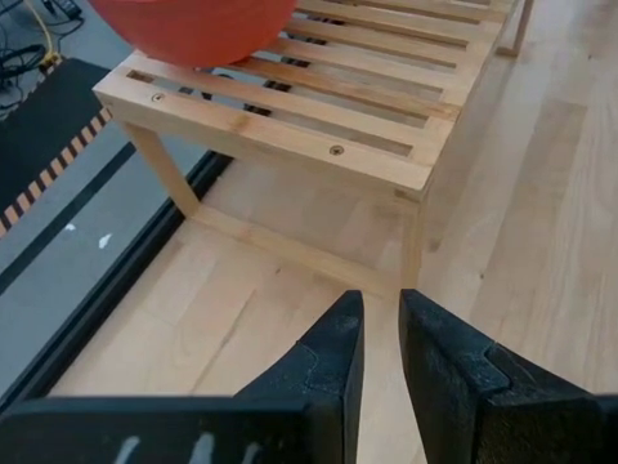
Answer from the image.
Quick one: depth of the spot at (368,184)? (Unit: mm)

238

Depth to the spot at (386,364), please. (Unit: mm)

332

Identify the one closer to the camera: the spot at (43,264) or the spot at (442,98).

spot at (442,98)

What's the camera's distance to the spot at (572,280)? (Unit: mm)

344

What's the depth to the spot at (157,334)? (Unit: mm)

388

